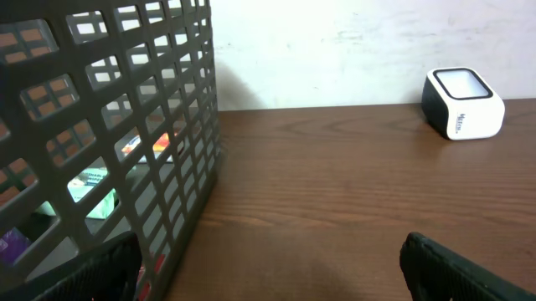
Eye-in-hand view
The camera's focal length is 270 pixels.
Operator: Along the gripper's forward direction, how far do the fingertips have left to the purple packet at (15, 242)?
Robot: 12.9cm
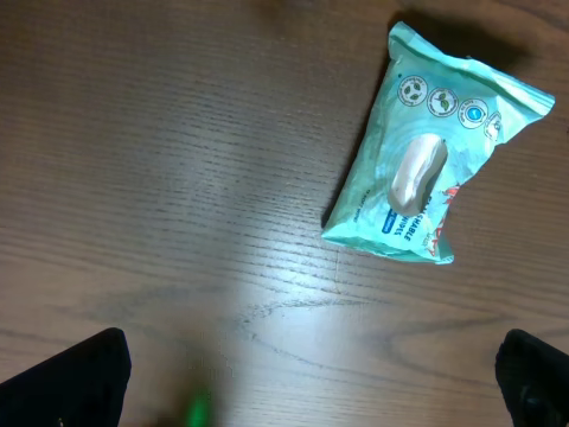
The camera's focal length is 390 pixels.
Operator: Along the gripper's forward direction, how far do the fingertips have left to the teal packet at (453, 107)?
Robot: 11.4cm
